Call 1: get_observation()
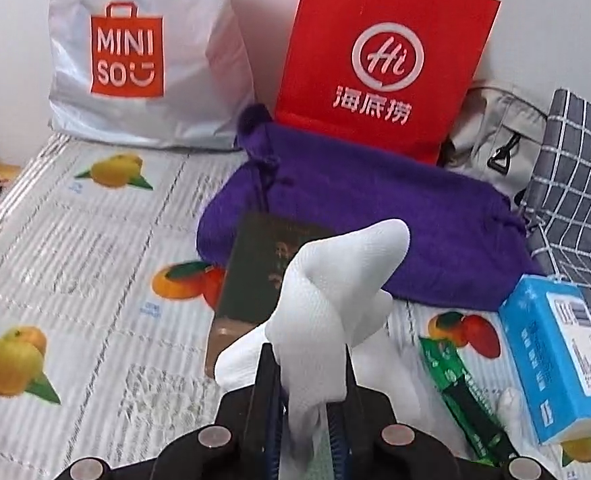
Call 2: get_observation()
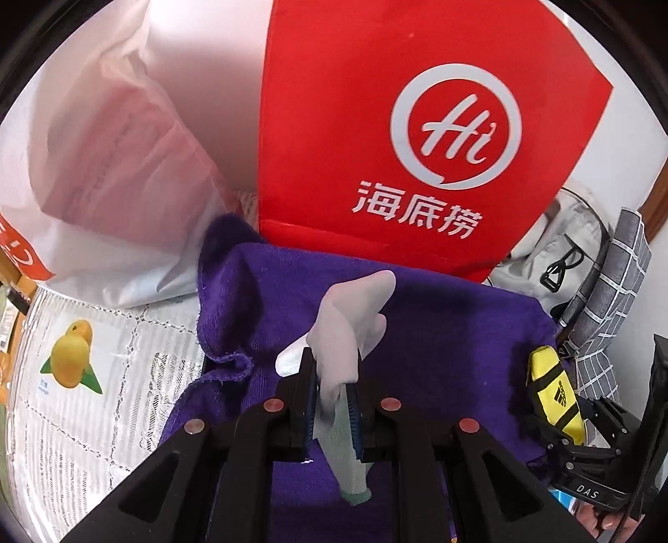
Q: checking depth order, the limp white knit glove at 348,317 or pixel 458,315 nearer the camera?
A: limp white knit glove at 348,317
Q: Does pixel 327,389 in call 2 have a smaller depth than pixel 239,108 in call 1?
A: Yep
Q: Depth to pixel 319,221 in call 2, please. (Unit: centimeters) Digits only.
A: 18.0
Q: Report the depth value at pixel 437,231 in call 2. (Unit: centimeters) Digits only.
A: 17.7
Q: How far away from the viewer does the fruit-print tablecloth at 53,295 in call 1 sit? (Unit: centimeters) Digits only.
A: 29.0
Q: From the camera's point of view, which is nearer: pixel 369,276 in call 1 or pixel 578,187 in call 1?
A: pixel 369,276 in call 1
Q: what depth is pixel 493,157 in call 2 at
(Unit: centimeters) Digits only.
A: 12.1
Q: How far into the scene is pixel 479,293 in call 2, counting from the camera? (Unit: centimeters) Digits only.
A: 21.6
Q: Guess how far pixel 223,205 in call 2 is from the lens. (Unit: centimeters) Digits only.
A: 17.8
